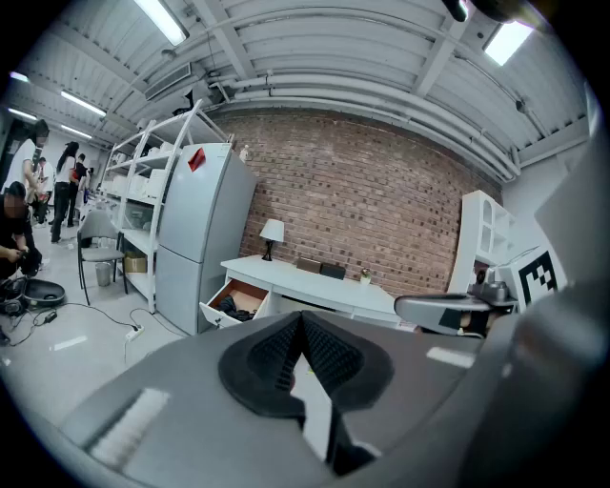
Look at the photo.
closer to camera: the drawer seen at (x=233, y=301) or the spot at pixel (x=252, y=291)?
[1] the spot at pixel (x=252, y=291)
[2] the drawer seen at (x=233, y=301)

[2]

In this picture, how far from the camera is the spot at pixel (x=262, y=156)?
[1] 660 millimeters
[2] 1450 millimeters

[2]

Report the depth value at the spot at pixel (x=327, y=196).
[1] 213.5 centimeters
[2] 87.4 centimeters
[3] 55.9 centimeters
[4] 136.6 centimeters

[4]

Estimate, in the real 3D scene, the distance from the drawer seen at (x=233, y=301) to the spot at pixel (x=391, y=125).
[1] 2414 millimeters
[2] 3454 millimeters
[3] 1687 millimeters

[1]

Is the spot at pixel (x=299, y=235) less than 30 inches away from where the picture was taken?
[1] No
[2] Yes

[1]

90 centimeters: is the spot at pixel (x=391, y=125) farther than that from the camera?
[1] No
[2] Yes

[2]

